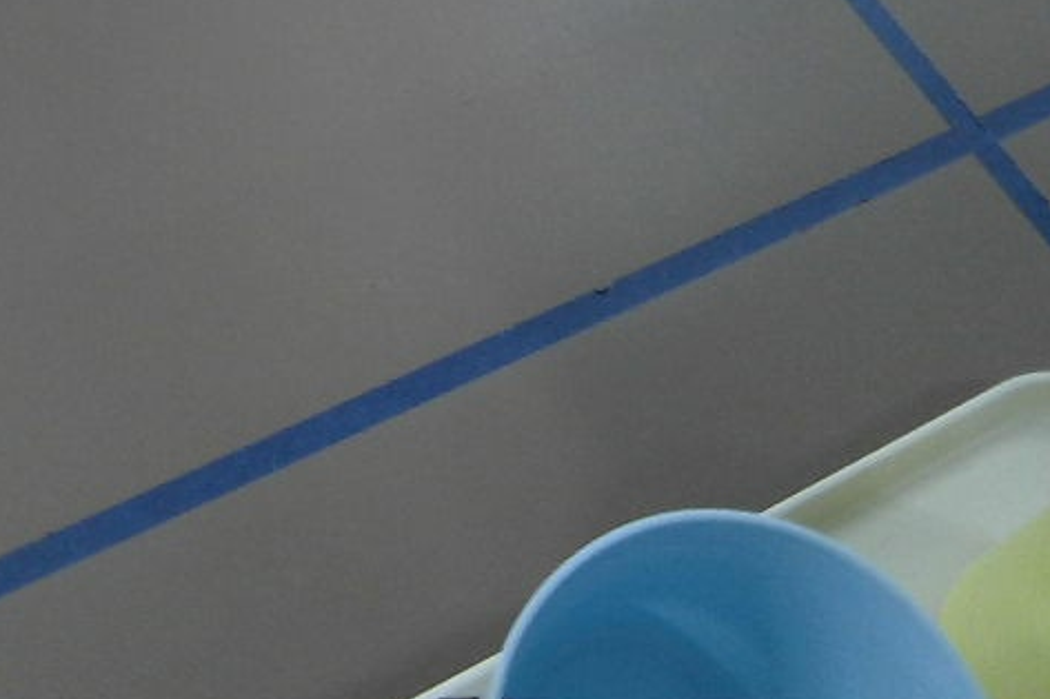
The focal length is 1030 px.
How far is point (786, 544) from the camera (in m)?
0.186
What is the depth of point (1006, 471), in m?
0.276
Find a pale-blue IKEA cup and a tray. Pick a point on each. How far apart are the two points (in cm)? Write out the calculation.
Pale-blue IKEA cup: at (693, 620), depth ~ 21.3 cm
Tray: at (955, 487), depth ~ 27.5 cm
Difference in the image plane ~ 8.7 cm
Depth difference = 27.5 - 21.3 = 6.2 cm
Distance = sqrt(difference in the image plane**2 + depth difference**2) = sqrt(8.7**2 + 6.2**2) = 10.7 cm
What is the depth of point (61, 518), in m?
0.275
